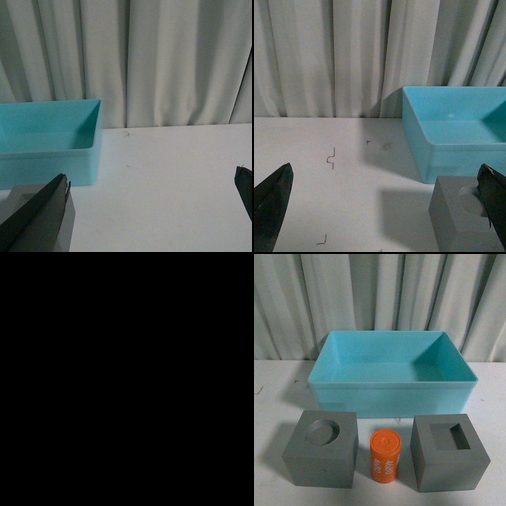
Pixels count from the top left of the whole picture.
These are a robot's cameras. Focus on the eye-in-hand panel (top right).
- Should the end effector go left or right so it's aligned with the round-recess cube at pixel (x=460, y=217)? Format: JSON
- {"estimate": "right"}
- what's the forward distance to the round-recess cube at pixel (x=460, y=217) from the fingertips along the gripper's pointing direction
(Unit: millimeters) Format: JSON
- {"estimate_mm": 102}
